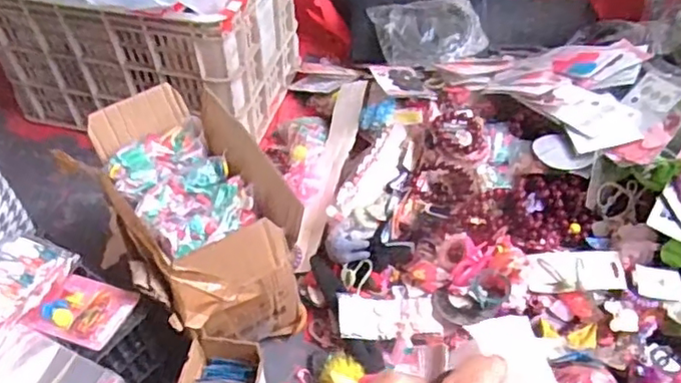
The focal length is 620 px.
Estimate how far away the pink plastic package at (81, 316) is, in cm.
71.2
